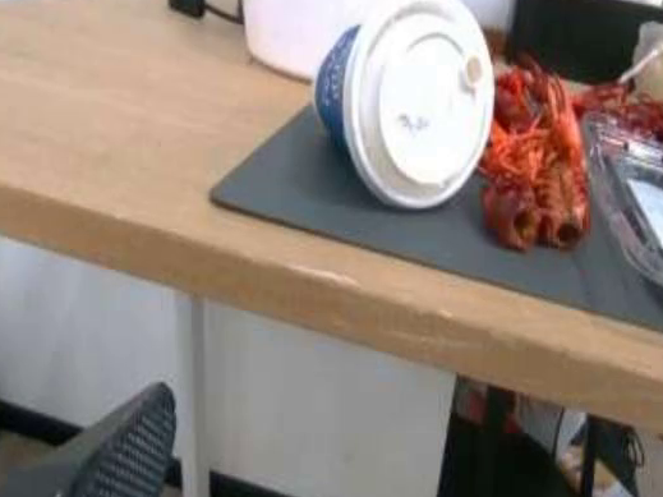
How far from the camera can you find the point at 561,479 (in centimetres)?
121.7

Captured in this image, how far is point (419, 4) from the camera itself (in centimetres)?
32.0

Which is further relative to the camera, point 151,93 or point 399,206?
point 151,93

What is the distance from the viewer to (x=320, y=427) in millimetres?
1085

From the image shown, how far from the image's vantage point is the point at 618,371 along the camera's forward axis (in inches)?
9.62

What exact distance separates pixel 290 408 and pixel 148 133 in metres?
0.75

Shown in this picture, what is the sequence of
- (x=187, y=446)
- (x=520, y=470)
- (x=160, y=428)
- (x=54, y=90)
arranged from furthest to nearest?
(x=520, y=470) → (x=187, y=446) → (x=54, y=90) → (x=160, y=428)

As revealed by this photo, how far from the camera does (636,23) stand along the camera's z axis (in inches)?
26.84

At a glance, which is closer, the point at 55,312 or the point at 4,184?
the point at 4,184

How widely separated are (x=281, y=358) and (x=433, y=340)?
81.9 centimetres

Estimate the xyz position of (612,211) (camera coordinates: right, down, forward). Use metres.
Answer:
(0.139, -0.013, 0.298)

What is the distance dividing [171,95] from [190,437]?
68.7 cm

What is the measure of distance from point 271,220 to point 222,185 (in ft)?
0.12

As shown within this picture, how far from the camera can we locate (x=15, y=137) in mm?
354

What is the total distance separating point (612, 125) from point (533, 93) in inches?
2.70

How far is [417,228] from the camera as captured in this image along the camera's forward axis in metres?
0.32

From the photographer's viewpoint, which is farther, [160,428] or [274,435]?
[274,435]

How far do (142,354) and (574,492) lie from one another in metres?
0.86

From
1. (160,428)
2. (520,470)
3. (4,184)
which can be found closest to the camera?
(160,428)

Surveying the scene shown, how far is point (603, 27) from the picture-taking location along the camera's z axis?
2.281 ft

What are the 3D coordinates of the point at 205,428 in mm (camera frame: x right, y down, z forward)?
(-219, 241, 1091)

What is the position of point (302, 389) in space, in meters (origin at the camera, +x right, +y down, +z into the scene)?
(-0.048, 0.186, 1.072)

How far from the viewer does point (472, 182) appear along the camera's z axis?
1.243 ft
